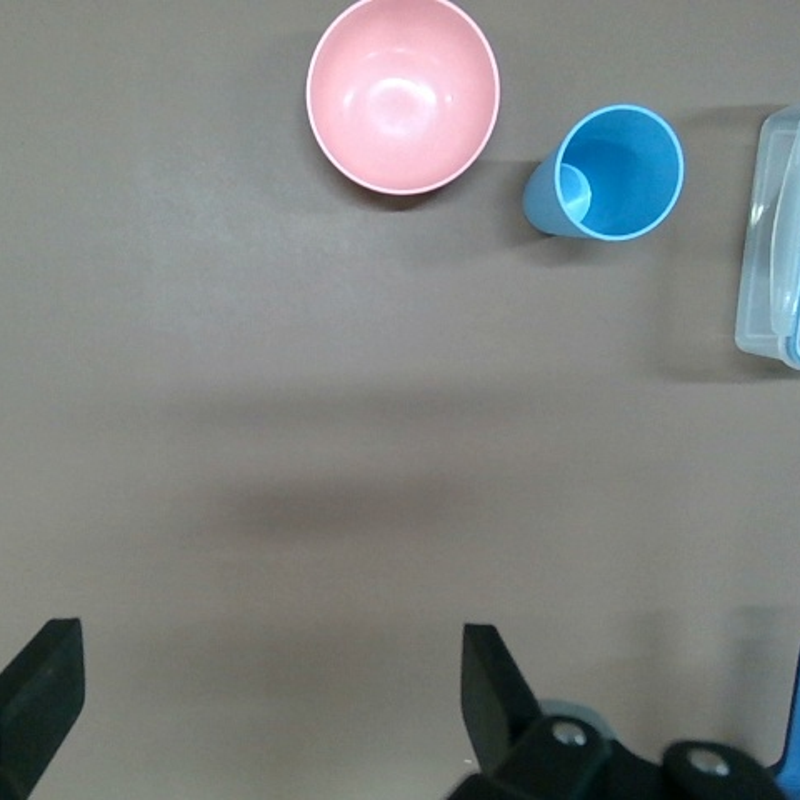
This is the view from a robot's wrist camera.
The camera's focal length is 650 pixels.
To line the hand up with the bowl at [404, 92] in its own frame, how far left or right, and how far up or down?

In the gripper frame, pointing the fingers straight at the bowl at [404, 92] calls for a shift of 7.6 cm to the right and 25.3 cm up.

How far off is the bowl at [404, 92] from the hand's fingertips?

The separation between the fingertips and the bowl at [404, 92] measures 43.7 cm.

